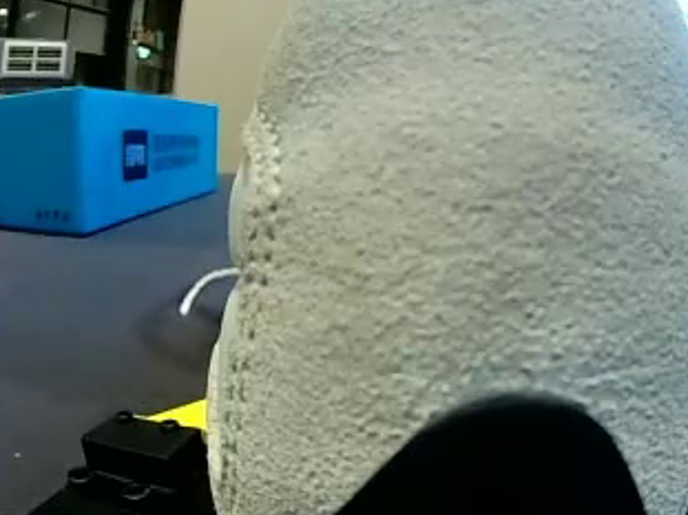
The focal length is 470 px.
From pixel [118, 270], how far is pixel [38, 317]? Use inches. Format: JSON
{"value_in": 3.9}
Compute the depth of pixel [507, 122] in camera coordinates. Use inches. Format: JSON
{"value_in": 1.6}
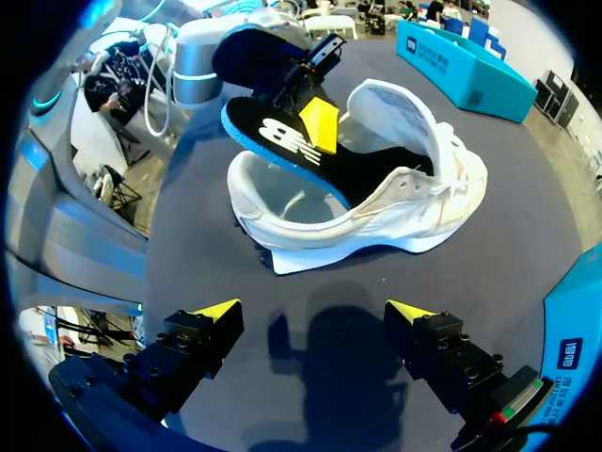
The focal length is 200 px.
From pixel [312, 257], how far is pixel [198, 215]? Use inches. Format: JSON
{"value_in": 7.5}
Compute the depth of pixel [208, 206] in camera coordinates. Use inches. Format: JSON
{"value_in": 10.3}
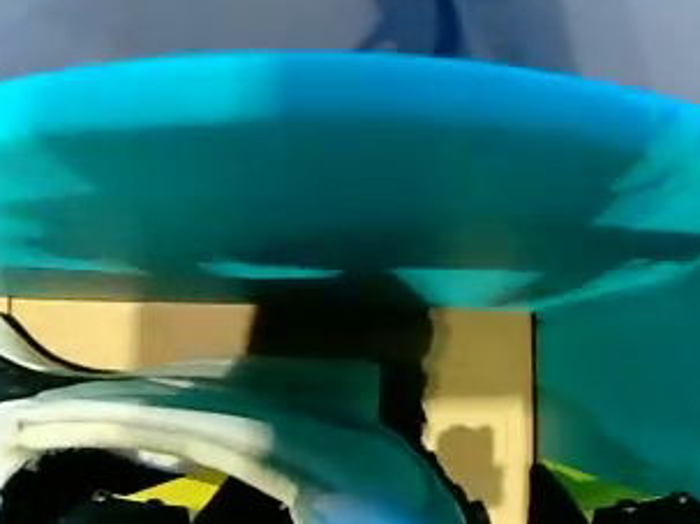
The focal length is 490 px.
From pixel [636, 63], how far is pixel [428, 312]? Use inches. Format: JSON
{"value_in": 6.9}
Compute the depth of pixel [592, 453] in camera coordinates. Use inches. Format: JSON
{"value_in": 4.9}
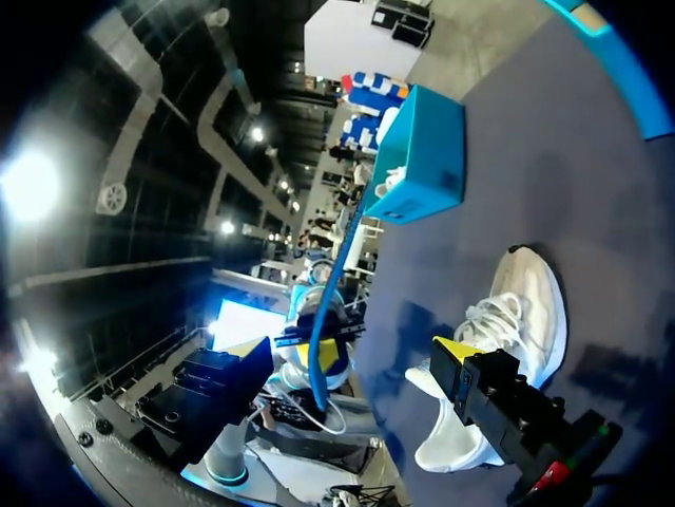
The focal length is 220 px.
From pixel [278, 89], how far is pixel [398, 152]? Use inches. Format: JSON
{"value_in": 279.8}
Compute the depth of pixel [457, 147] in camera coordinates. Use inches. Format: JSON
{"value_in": 16.6}
